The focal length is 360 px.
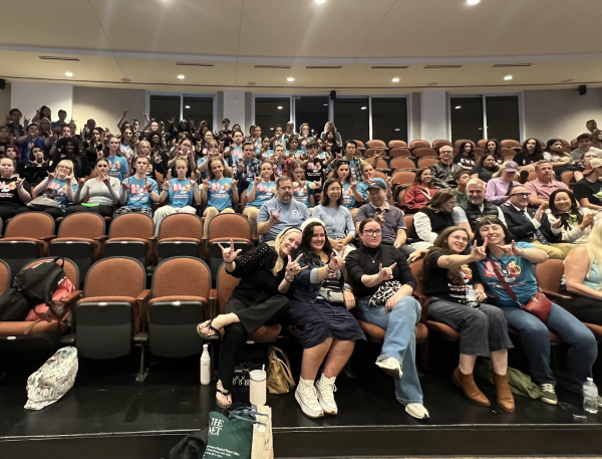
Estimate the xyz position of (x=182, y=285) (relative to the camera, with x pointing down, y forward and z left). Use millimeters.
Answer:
(411, 2604, 870)

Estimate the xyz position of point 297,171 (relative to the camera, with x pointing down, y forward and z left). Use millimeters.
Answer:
(-667, 4078, 40)

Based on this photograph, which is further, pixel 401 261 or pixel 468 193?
pixel 468 193

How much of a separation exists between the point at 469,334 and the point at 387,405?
2.10ft

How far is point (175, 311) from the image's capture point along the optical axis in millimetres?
2229

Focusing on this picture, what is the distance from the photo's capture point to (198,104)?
9258 mm

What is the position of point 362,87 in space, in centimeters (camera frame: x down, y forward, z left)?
(-350, 880, -153)

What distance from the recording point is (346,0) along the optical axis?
16.6ft

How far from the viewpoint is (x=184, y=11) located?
5.26 m

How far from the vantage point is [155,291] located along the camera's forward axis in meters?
2.56

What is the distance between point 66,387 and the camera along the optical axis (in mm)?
2107

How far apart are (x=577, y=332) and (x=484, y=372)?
0.60 meters

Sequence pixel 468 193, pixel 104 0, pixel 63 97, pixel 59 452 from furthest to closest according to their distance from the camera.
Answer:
pixel 63 97
pixel 104 0
pixel 468 193
pixel 59 452

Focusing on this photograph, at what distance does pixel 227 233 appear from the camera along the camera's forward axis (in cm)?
344

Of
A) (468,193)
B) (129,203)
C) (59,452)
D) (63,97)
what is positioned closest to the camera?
(59,452)

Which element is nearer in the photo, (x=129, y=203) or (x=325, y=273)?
(x=325, y=273)

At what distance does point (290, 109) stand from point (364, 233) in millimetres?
7709

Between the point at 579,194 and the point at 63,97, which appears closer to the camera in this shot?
the point at 579,194

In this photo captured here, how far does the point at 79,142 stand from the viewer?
4.89 m

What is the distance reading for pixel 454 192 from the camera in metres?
3.38

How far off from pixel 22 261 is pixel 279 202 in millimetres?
2188

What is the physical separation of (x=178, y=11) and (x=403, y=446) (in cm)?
600

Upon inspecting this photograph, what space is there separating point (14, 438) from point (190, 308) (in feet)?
3.27
